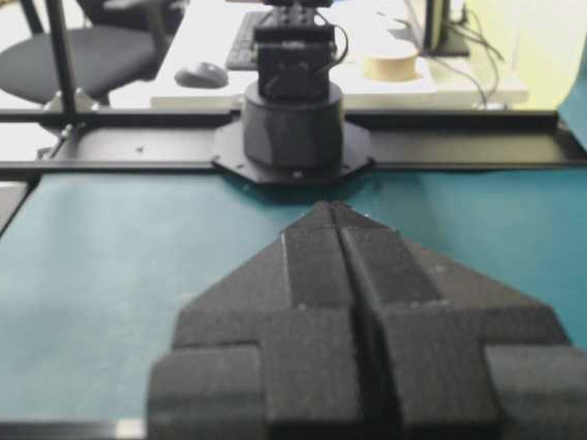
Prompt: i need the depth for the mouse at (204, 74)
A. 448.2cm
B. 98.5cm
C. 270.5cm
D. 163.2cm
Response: B

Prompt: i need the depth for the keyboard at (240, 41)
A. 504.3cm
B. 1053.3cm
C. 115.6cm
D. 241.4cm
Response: C

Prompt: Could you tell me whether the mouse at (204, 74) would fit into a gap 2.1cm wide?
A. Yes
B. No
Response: B

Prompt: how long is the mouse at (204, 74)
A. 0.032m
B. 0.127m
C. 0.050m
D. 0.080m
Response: D

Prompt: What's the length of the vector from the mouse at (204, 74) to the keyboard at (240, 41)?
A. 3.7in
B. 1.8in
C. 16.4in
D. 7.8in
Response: D

